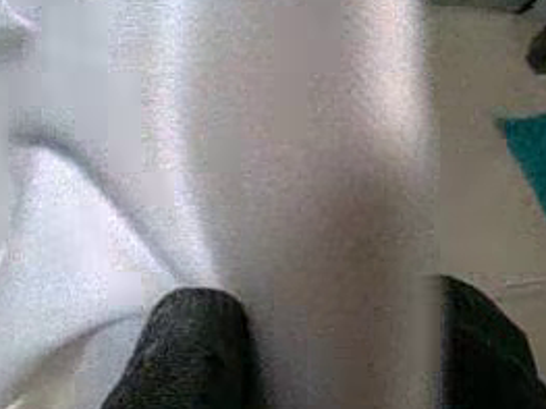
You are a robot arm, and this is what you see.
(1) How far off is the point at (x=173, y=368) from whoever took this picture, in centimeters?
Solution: 7.2
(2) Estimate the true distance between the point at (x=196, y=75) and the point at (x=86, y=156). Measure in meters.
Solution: 0.025
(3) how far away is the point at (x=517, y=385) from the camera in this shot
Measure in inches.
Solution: 2.7
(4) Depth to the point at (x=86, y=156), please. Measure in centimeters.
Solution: 11.2
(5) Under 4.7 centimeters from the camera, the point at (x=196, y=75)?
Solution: No
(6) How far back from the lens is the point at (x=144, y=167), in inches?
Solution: 4.0
